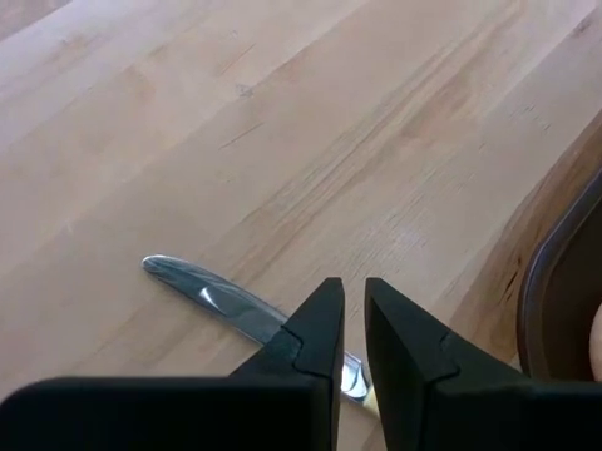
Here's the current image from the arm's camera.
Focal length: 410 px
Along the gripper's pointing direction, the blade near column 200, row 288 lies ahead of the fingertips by 2.1 in.
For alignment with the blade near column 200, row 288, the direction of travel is left.
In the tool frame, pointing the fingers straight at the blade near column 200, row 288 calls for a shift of 2.4 in left and 1.0 in down.
